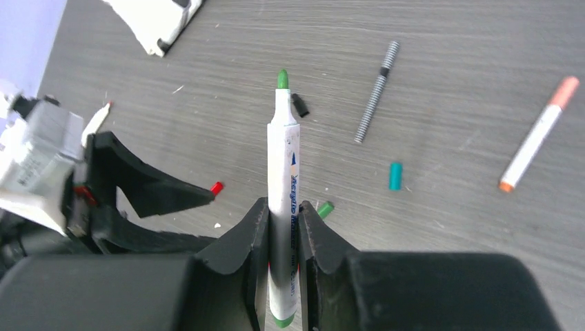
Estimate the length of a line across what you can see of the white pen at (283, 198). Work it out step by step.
Actual span ≈ 1.1 cm
Edges: (268, 198), (296, 198)
Span in the image = 296 - 268 = 28 px
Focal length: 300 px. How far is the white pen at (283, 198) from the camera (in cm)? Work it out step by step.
Distance from the camera = focal length * actual span / span in the image = 300 * 1.1 / 28 = 11.8 cm
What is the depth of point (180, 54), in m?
0.509
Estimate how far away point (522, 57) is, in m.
0.307
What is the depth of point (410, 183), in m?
0.335
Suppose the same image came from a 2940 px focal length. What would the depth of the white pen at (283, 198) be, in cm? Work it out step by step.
Distance from the camera = focal length * actual span / span in the image = 2940 * 1.1 / 28 = 115.5 cm
